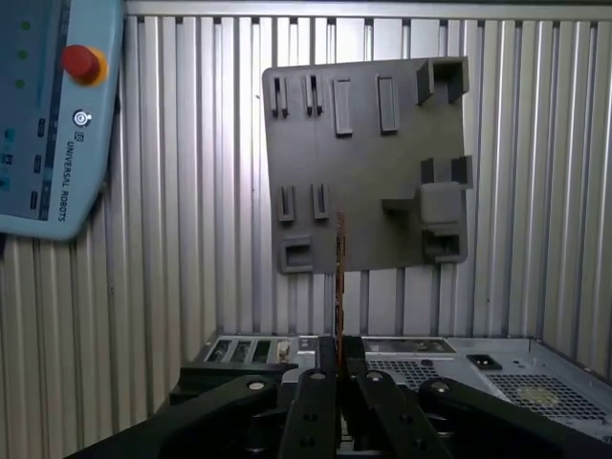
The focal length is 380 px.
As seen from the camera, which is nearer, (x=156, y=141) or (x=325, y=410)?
(x=325, y=410)

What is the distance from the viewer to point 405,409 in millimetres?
97

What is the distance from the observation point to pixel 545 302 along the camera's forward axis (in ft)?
1.361

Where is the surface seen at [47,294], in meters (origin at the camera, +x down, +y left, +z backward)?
(0.066, 0.285, -0.410)

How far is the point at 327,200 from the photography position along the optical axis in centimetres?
39.1

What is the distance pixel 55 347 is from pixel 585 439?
1.585ft

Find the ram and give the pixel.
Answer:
[341, 269]

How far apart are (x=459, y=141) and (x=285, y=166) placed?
186mm

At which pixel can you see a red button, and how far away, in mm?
(81,62), 342 mm

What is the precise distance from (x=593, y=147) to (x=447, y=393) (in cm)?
42.2

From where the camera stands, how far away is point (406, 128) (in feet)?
1.293

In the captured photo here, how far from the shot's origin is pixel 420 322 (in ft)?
1.368

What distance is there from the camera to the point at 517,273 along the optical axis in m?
0.413

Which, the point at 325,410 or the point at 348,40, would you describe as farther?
the point at 348,40

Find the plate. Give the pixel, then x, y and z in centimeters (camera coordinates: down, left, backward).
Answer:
(363, 143), at (-9.4, -6.0, -39.4)

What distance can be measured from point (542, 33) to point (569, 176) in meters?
0.154

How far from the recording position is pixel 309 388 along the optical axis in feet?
0.363

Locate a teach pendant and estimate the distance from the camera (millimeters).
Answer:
(48, 125), 369 millimeters

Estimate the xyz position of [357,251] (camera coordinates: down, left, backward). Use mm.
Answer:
(19, -54, -405)

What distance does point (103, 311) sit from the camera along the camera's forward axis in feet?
1.346
